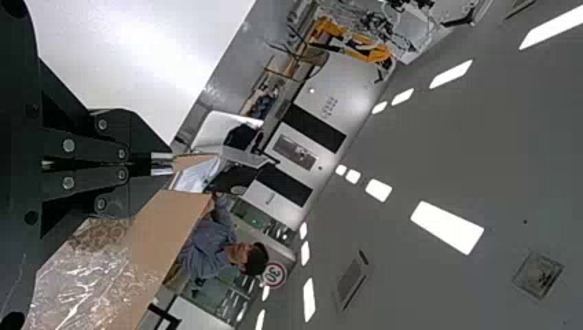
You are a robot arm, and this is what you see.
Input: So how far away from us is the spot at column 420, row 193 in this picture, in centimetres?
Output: 383.6
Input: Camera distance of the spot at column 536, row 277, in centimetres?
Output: 184.2
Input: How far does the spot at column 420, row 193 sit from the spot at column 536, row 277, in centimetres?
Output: 202.5
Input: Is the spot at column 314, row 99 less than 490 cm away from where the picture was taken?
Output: no
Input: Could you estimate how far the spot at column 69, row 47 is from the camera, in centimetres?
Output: 27.6
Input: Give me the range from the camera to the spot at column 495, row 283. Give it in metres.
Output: 2.077
